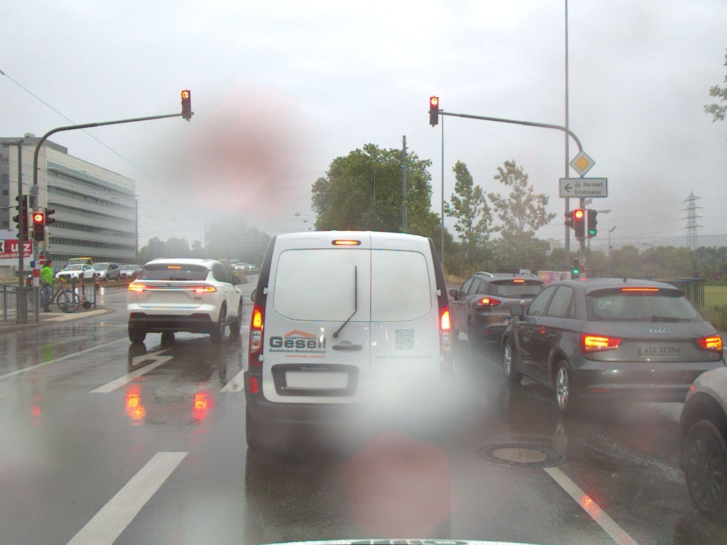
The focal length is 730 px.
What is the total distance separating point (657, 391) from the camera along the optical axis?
23.6 feet

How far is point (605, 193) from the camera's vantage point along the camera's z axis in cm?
2307

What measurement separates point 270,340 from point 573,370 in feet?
10.7

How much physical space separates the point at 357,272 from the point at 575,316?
112 inches

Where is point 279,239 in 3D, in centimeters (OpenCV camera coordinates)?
(-67, -25, 583)

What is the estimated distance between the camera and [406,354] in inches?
227

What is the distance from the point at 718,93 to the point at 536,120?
266 inches

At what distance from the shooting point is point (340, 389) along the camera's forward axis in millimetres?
5723

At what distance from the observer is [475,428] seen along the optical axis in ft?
18.9

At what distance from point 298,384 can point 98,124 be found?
64.0 feet

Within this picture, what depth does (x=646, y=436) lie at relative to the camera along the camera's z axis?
23.4 ft

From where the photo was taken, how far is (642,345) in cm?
729

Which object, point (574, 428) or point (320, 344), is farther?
point (574, 428)

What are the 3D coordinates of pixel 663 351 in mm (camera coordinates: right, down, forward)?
(2998, 753, 7306)

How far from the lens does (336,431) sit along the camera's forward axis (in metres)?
5.65

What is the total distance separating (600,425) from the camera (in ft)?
24.1

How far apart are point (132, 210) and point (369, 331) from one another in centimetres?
966

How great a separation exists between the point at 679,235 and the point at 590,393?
55.3 feet

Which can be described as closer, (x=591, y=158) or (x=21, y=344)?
(x=21, y=344)

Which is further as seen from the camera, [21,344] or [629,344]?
[21,344]

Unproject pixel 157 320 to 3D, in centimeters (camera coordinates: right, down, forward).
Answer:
(-394, 87, 1408)

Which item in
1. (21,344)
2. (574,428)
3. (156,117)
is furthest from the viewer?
(156,117)

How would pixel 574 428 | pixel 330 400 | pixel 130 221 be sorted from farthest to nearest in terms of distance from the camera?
1. pixel 130 221
2. pixel 574 428
3. pixel 330 400
